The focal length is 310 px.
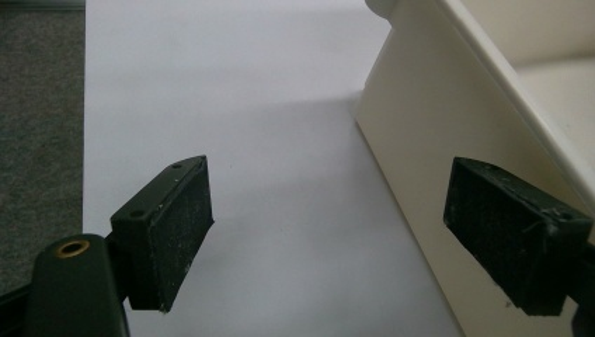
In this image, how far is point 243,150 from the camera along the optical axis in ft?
0.508

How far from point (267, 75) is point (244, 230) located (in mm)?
92

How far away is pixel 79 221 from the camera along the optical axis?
0.678 meters

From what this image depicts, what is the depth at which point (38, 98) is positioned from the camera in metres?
0.781

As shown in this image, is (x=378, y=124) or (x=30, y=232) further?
(x=30, y=232)

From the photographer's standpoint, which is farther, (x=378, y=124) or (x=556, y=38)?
(x=556, y=38)

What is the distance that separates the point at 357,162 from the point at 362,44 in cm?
9.0

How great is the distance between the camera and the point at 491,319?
0.380ft

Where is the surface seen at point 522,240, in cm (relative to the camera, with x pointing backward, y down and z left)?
(-6.4, 1.5, -4.7)

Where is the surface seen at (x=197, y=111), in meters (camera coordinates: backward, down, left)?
(-0.159, -0.030, 0.052)

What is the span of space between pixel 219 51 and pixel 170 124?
5.6 cm

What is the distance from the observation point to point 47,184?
700 mm

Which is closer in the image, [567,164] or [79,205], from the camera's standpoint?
[567,164]

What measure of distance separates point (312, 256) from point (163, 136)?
9.2 centimetres

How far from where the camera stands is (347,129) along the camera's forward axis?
17.3 centimetres

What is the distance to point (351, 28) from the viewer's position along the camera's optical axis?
0.209m

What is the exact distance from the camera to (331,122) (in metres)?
0.172

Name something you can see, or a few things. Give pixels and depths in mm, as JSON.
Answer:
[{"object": "tray wall", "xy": [421, 141], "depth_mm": 126}]
